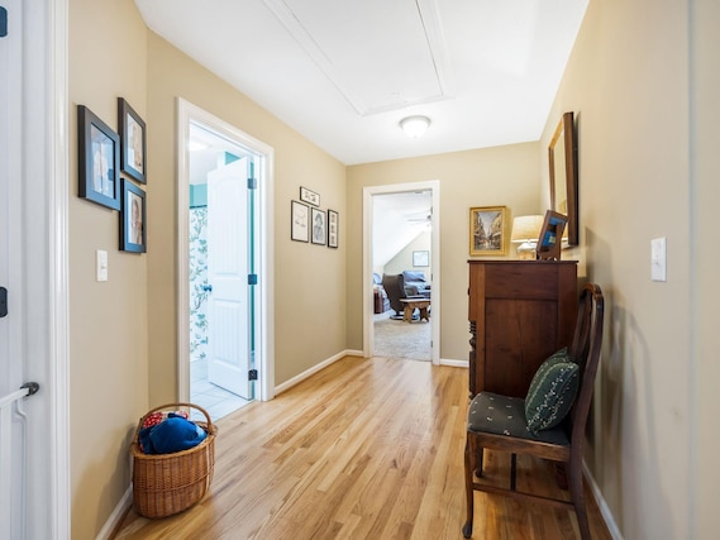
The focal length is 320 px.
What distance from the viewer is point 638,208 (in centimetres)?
113

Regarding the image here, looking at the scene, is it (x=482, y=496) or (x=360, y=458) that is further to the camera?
(x=360, y=458)

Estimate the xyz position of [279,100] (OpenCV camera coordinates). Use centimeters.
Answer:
(-67, -140, 263)

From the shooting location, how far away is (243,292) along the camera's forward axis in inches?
112

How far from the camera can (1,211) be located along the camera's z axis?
997 millimetres

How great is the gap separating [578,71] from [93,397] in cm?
295

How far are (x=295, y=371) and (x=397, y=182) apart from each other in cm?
252

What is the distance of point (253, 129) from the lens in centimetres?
262

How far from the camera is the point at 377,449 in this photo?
2004mm

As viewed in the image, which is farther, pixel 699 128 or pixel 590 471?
pixel 590 471

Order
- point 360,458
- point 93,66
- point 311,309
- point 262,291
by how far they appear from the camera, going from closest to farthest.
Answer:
point 93,66, point 360,458, point 262,291, point 311,309

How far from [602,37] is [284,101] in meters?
2.15

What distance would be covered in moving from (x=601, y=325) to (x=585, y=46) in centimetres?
155

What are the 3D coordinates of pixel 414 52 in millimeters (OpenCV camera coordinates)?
(349, -1391, 2021)

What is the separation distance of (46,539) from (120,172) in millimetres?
1414

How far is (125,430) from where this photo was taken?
155 cm

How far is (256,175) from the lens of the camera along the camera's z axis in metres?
2.78

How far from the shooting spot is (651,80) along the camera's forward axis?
1.02 m

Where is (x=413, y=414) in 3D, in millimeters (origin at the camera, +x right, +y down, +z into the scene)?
(421, 1139, 2494)

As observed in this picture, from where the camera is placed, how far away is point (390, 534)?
1.35m

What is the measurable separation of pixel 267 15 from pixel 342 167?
246 cm

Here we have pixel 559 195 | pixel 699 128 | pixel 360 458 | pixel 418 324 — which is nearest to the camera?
pixel 699 128

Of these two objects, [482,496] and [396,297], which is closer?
[482,496]
